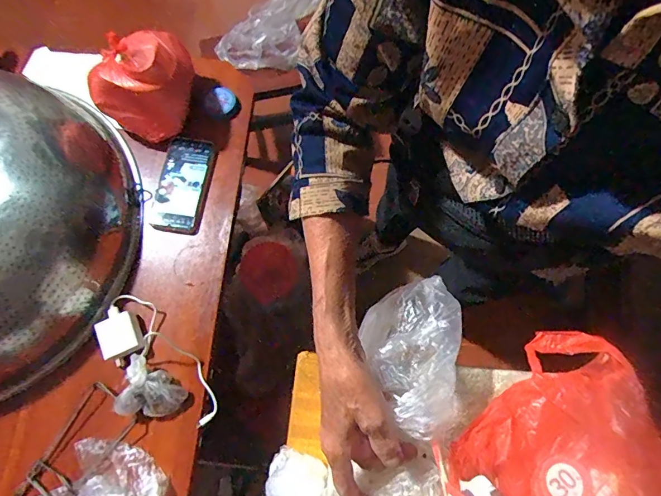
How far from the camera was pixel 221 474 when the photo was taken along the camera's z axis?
3.432 ft

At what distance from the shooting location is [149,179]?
0.717 m

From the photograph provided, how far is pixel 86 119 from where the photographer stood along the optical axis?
68.9 centimetres

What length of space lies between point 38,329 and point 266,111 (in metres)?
0.835

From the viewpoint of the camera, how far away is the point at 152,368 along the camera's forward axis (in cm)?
62.8

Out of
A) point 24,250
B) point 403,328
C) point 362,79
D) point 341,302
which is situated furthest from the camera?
point 24,250

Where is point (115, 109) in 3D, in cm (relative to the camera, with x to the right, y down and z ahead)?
(-34.1, -21.9, 65.7)

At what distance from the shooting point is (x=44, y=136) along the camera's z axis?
62.4 centimetres

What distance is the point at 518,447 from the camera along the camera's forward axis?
0.388m

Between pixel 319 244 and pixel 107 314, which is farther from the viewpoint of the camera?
pixel 107 314

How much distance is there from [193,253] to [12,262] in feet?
0.768

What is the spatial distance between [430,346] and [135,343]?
1.517 ft

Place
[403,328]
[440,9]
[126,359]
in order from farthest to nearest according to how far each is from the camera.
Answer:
[126,359]
[403,328]
[440,9]

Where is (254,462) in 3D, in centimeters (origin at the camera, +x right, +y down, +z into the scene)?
(-19.7, 55.8, 108.0)

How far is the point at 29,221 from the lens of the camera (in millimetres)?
559

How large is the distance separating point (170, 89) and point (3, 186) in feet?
1.067

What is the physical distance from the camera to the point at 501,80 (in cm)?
24.8

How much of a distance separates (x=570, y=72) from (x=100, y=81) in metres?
0.671

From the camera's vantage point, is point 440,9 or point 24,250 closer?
point 440,9

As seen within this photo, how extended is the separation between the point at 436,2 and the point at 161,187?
587 mm

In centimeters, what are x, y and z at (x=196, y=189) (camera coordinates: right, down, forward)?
(-22.7, -9.9, 70.3)

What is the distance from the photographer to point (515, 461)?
38.5 centimetres

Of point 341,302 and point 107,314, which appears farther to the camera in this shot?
point 107,314
